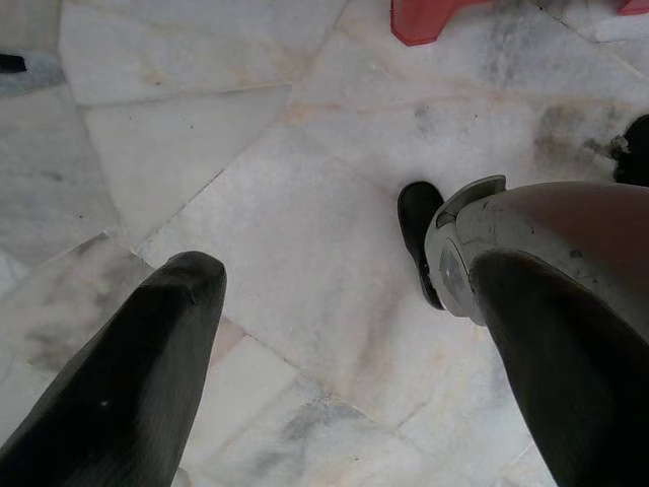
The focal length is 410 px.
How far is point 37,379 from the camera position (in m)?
0.723

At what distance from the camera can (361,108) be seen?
592 mm

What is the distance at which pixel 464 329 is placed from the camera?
24.79 inches

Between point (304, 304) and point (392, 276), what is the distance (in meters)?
0.145

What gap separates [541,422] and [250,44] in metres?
0.624

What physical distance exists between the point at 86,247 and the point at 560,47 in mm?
770

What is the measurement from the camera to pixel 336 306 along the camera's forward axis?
64.2 centimetres

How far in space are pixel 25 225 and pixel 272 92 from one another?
0.462 m

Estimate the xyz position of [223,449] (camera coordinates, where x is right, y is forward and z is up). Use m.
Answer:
(-0.180, 0.705, -0.361)

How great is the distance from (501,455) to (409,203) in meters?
0.446

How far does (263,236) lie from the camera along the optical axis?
0.636 m

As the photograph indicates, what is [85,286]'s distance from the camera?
679 mm

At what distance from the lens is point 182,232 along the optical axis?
0.647m

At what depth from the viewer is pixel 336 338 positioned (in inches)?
25.60

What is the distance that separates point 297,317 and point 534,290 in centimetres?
58.8

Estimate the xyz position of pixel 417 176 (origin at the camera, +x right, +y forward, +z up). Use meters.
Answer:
(0.131, 0.603, 0.095)

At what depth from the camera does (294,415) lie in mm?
679

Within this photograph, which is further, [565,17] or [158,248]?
[158,248]

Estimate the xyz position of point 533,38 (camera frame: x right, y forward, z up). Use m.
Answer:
(0.282, 0.560, 0.278)
